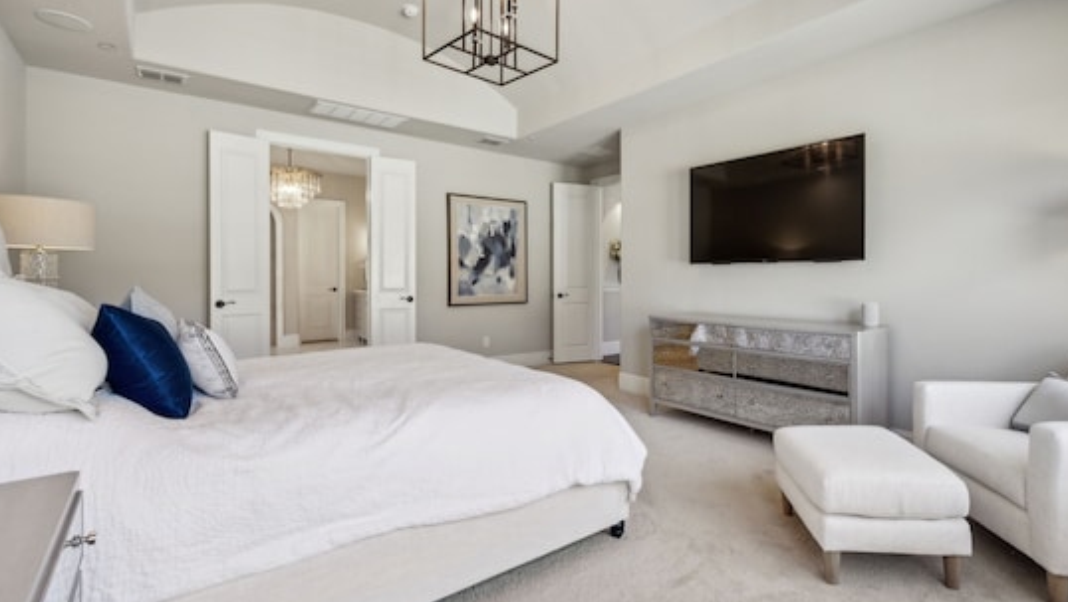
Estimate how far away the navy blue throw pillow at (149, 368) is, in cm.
154.4
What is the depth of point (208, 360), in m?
1.858
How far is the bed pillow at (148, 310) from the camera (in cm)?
192.7
